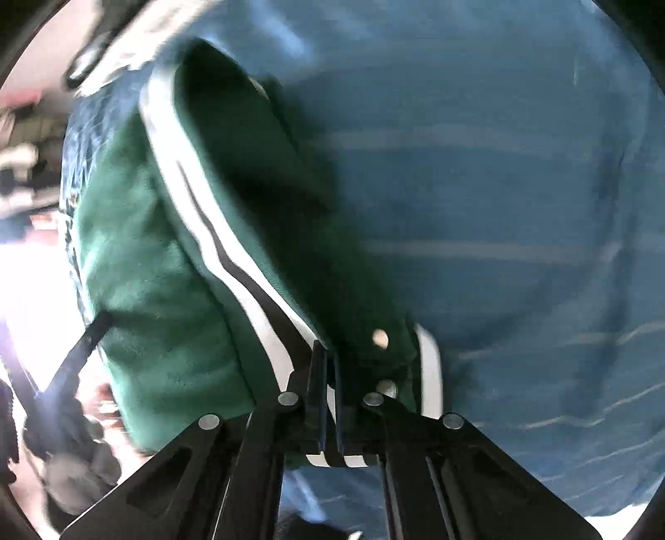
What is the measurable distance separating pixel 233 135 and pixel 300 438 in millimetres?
108

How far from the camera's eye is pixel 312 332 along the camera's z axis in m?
0.10

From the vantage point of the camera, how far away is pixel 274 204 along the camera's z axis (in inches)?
3.81

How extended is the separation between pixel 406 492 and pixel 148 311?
129mm

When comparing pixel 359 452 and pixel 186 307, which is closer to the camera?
pixel 359 452

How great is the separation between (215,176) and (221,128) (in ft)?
0.07

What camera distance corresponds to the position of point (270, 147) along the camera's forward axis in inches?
3.63

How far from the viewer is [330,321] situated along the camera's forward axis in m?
0.10

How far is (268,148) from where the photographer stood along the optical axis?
9.2cm

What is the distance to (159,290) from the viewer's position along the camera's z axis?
10.6cm

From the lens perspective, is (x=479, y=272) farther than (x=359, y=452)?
Yes

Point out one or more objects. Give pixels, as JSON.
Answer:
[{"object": "bedspread", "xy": [498, 207]}]

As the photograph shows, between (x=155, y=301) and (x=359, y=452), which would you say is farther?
(x=155, y=301)

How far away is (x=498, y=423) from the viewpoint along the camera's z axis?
11.5 centimetres

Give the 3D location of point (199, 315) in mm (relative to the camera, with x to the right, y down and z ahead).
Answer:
(-65, 17, 114)

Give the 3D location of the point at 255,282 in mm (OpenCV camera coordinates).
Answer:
(-31, 0, 102)

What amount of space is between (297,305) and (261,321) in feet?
0.08

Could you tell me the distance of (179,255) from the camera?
0.359ft
